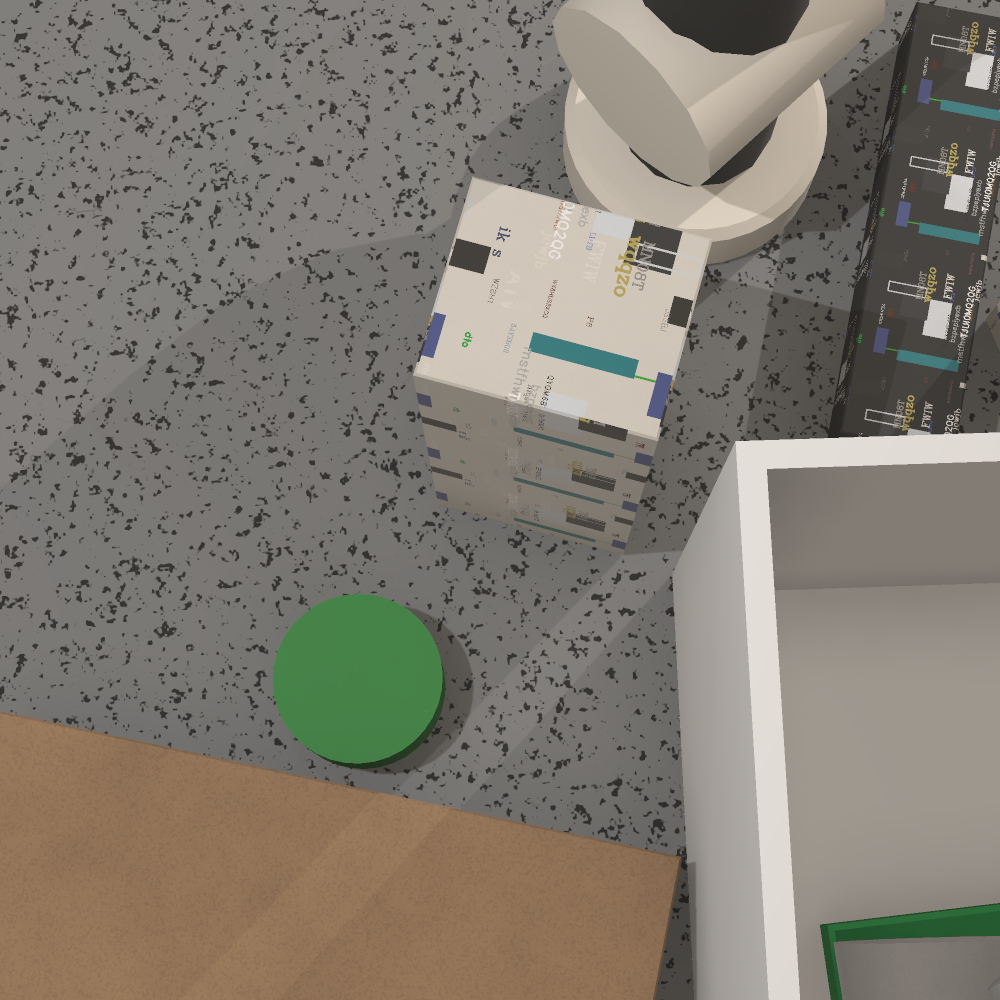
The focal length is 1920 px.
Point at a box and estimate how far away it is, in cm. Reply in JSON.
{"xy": [553, 361], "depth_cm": 57.0}
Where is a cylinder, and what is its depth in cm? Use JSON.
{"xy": [359, 681], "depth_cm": 71.2}
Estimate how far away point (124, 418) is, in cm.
76.3
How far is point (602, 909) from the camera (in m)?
0.675
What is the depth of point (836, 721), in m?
0.733
